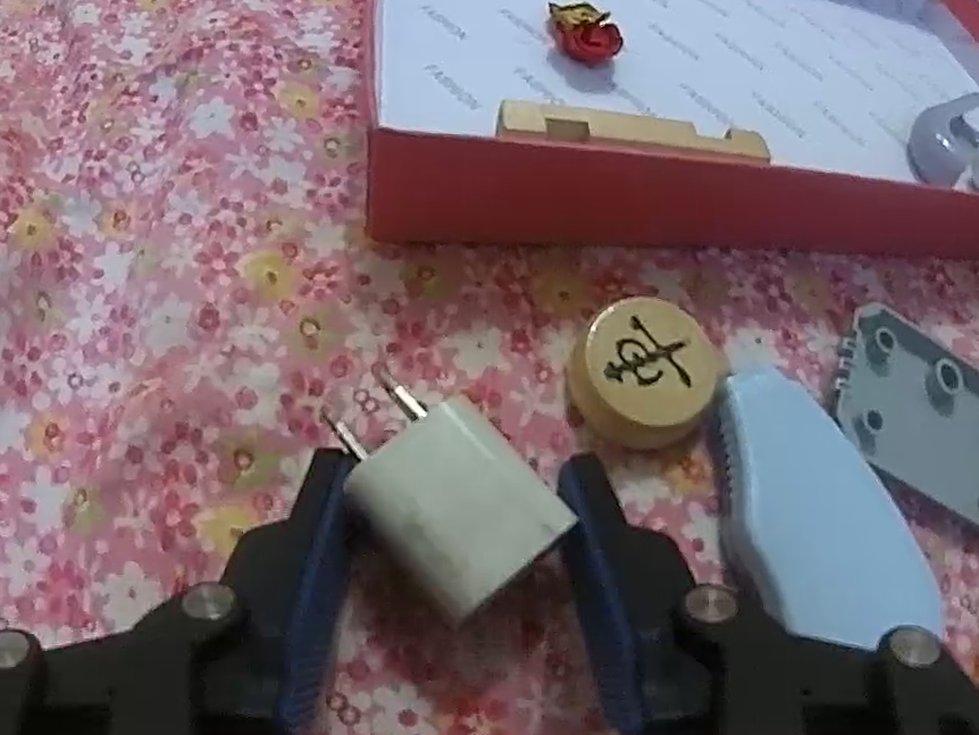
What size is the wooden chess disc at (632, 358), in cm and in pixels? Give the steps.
Physical size ≈ 3.1 cm
Opposite edges: (598, 311), (687, 435)
Apparent size = √((687 − 598)² + (435 − 311)²) = 153 px
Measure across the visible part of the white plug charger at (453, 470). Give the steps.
Physical size ≈ 2.4 cm
Opposite edges: (378, 535), (498, 432)
Apparent size = √((498 − 378)² + (535 − 432)²) = 158 px
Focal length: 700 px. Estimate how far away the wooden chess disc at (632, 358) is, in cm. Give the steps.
Distance = focal length × physical size ÷ apparent size = 700 × 3.1 ÷ 153 = 14.2 cm
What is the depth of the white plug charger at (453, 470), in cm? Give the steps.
Distance = focal length × physical size ÷ apparent size = 700 × 2.4 ÷ 158 = 10.6 cm
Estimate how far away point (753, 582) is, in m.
0.113
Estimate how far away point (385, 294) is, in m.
0.153
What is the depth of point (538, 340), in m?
0.149
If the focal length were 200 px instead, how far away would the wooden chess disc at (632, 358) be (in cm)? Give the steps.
Distance = focal length × physical size ÷ apparent size = 200 × 3.1 ÷ 153 = 4.1 cm
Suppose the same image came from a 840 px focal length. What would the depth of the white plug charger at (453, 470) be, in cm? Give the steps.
Distance = focal length × physical size ÷ apparent size = 840 × 2.4 ÷ 158 = 12.8 cm
